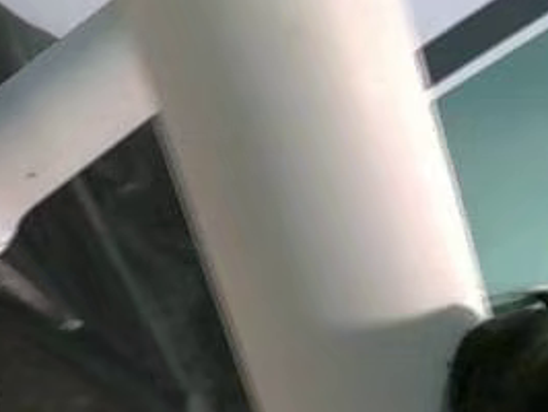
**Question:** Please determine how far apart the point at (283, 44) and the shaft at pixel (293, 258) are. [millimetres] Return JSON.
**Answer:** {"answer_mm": 23}

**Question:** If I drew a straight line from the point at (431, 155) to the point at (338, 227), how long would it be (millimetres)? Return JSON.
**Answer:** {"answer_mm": 16}

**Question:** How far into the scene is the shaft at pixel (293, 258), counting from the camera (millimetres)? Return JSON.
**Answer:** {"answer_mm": 95}

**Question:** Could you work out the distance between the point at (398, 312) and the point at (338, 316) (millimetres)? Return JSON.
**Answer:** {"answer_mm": 7}

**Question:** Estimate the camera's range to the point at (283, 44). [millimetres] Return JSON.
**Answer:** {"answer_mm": 92}

